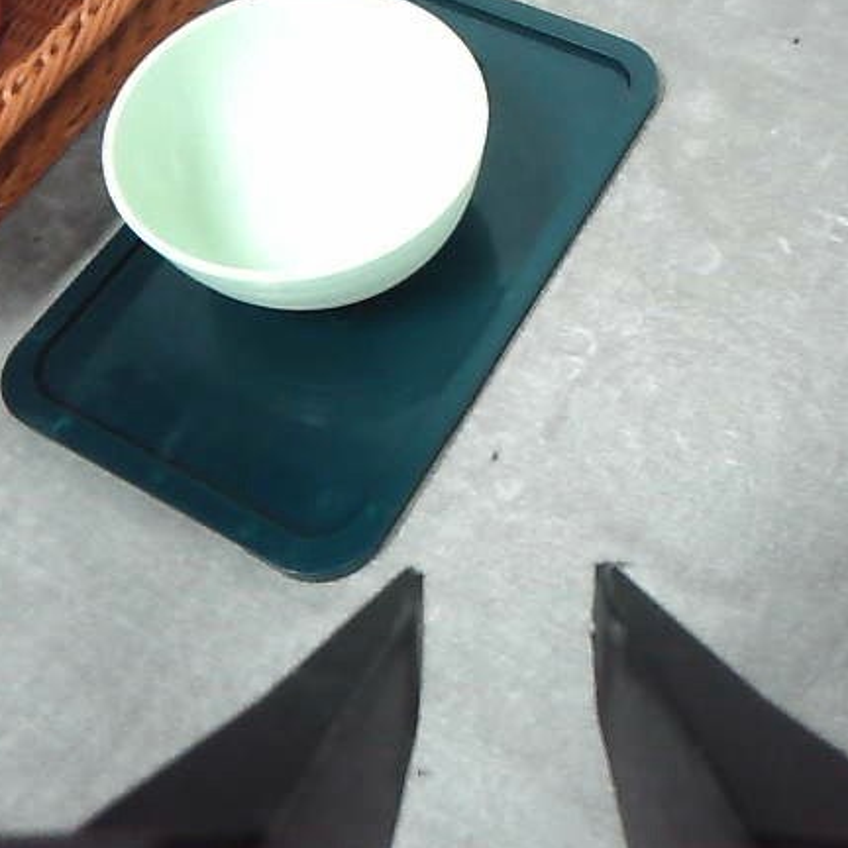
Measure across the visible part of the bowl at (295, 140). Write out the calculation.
Physical span: about 13.0 cm
Edges: (141, 60), (459, 219)
Apparent span = sqrt((459 - 141)^2 + (219 - 60)^2) = 356 px
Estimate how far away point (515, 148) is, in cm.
37.7
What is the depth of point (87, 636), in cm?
29.6
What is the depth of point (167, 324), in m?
0.345
